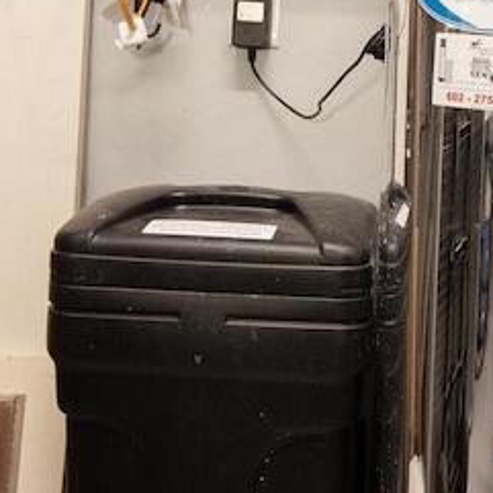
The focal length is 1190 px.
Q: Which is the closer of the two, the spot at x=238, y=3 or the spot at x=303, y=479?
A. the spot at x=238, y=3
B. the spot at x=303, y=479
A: B
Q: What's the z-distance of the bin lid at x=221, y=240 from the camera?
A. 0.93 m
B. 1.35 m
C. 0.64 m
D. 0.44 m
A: B
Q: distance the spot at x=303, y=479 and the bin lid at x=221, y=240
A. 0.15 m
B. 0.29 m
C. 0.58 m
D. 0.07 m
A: B
